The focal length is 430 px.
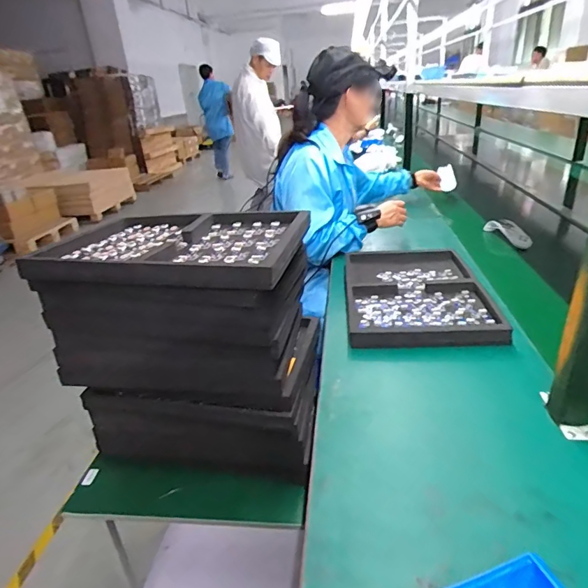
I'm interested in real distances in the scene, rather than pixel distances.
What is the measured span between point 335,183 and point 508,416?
82.3cm

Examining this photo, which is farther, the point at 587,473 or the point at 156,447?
the point at 156,447

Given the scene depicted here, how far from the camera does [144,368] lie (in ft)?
2.614

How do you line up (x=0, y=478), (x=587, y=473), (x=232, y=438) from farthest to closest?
1. (x=0, y=478)
2. (x=232, y=438)
3. (x=587, y=473)

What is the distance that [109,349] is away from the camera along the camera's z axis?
0.780 metres

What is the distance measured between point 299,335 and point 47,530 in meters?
0.986

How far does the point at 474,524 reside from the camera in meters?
0.492

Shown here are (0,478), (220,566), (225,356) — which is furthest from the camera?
(0,478)

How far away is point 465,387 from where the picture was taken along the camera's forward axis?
69.6 cm

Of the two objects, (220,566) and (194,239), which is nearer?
(194,239)

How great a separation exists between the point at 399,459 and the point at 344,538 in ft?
0.464

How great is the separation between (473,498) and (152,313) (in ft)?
1.780

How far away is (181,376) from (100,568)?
752 mm

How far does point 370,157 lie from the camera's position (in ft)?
7.761

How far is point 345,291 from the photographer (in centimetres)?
99.3

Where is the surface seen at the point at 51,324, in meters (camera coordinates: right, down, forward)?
(-0.422, 0.053, 0.740)

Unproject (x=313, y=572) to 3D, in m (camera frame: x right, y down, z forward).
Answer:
(0.021, 0.301, 0.460)

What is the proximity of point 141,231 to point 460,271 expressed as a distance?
0.736 metres

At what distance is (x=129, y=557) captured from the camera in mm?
1030

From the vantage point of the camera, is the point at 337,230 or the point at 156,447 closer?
the point at 156,447

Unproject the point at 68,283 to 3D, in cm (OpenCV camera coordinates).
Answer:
(-36.1, -1.7, 68.0)

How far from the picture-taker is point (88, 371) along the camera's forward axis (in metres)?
0.794

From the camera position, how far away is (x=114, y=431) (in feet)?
2.691
